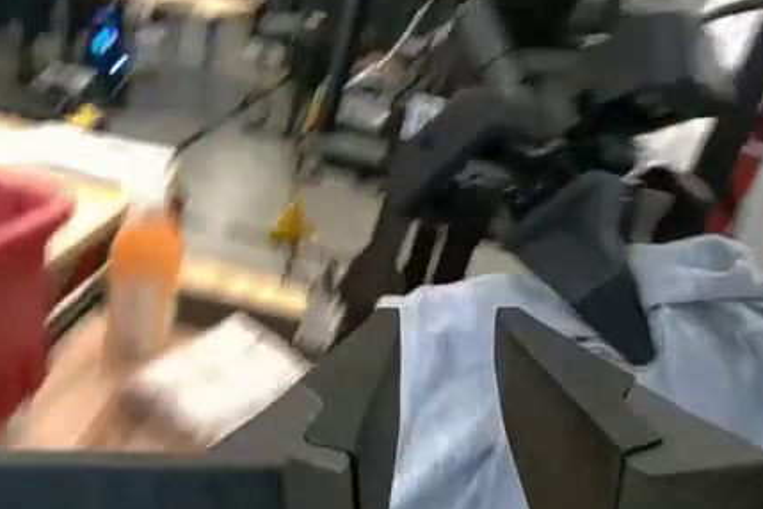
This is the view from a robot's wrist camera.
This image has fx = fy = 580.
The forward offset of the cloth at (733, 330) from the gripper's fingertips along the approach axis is 10.5 cm.
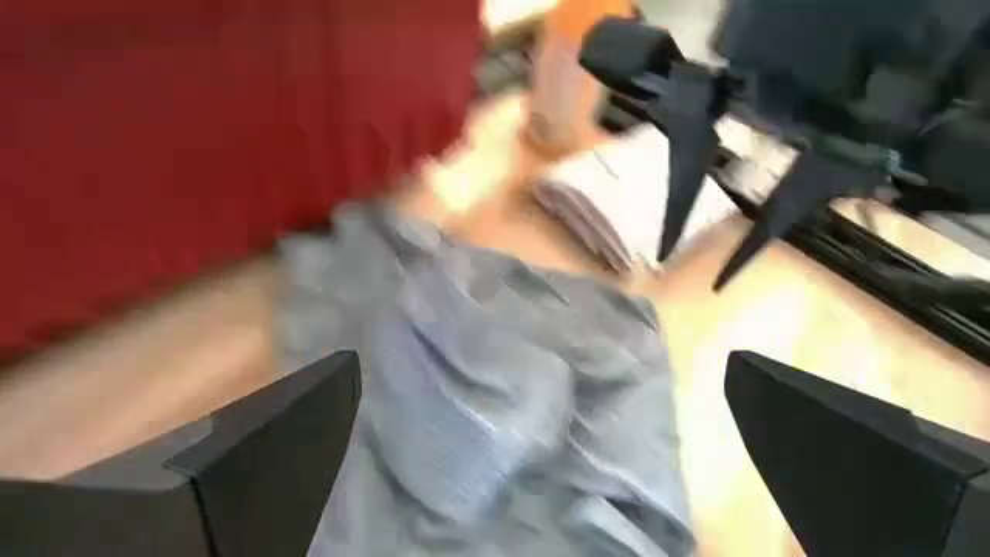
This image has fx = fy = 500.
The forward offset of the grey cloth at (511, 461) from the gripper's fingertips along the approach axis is 14.7 cm.
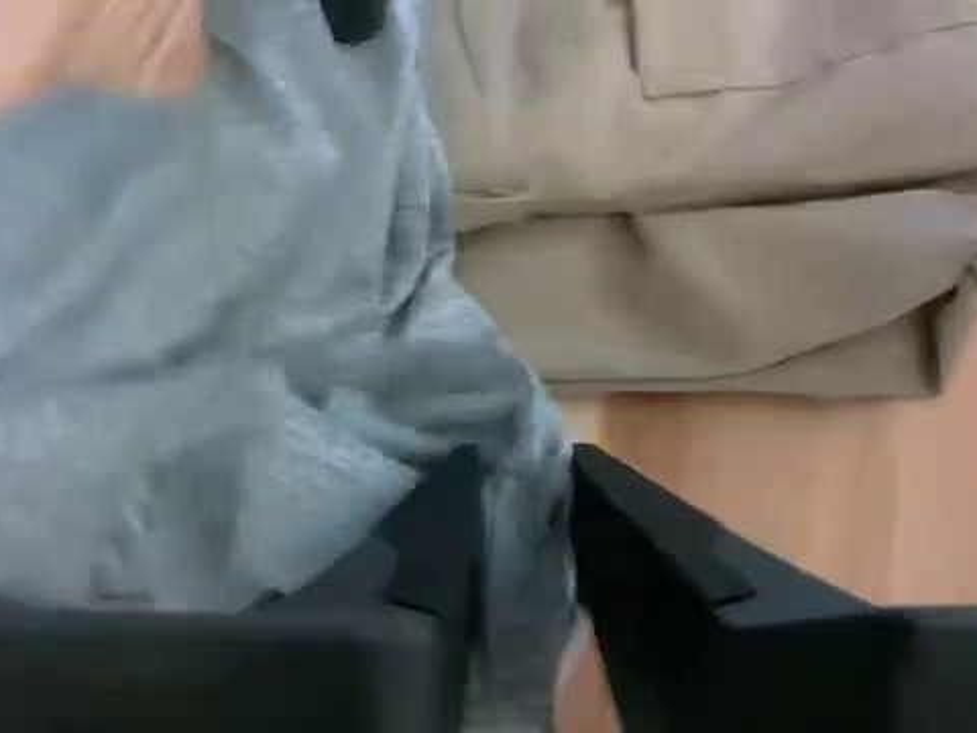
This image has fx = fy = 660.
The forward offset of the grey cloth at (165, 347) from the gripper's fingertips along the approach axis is 6.2 cm.
